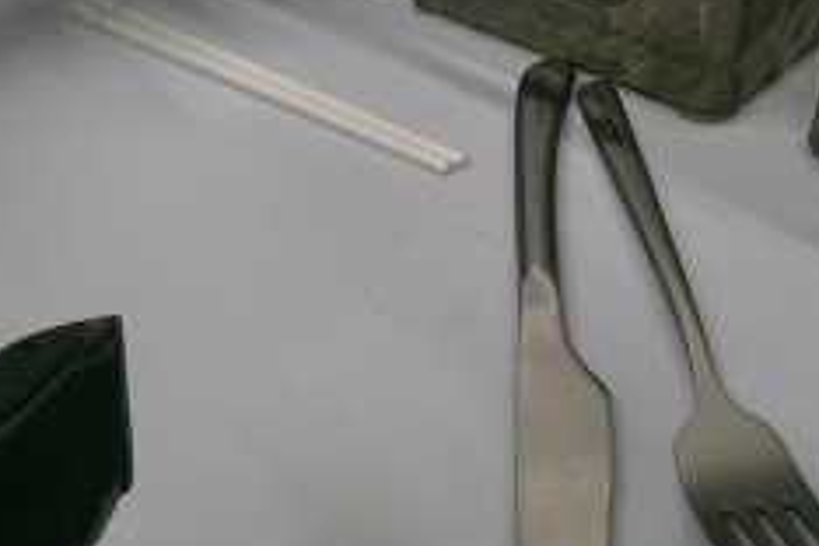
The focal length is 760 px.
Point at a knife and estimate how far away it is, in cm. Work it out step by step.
Position in the image: (561, 407)
Endpoints: (519, 383), (600, 383)
Size in pixels = 600 − 519 = 81 px
Actual size ≈ 1.8 cm
Depth = focal length × actual size / size in pixels = 760 × 1.8 / 81 = 16.9 cm
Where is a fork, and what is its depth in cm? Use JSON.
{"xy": [747, 491], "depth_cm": 15.2}
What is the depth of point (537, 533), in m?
0.154
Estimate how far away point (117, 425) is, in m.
0.085
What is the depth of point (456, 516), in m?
0.160
